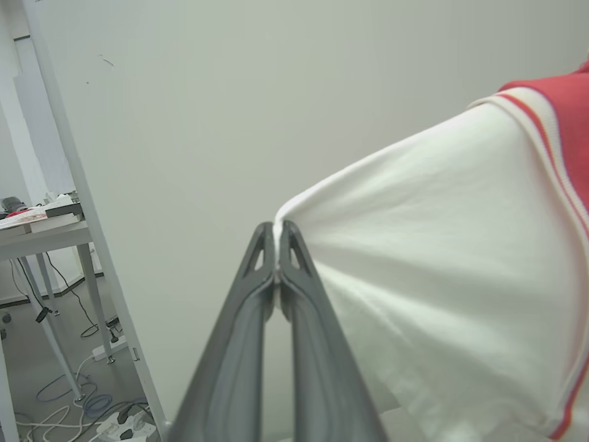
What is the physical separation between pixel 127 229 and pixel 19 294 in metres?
2.88

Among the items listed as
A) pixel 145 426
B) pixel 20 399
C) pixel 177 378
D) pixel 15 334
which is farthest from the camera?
pixel 15 334

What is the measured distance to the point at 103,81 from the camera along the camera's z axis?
1.623 ft

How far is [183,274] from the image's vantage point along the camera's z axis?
0.61 meters

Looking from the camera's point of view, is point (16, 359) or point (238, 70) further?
point (16, 359)

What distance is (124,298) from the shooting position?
61.3 centimetres

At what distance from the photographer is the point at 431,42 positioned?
1.778ft

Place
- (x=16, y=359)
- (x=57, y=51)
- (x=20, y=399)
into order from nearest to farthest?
(x=57, y=51), (x=20, y=399), (x=16, y=359)

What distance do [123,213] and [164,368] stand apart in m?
0.38

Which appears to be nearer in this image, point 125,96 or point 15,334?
point 125,96

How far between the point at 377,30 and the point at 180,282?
611mm

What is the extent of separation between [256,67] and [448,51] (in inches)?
13.77

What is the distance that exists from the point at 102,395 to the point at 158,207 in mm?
1134

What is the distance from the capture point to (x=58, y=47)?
18.47 inches

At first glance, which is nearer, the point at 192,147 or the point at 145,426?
the point at 192,147

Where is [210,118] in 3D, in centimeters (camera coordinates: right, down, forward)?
(-15.6, -19.0, 53.3)

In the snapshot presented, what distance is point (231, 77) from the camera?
1.699ft

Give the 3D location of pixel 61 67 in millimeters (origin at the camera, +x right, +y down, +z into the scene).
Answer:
(-419, -277, 478)

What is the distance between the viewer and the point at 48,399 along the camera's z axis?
1211 mm

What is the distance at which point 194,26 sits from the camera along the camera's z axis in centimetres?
48.9

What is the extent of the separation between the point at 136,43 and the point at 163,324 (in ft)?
1.85

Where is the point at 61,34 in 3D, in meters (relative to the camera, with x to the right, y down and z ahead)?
(-0.412, -0.331, 0.465)

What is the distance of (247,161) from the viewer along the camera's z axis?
559 mm
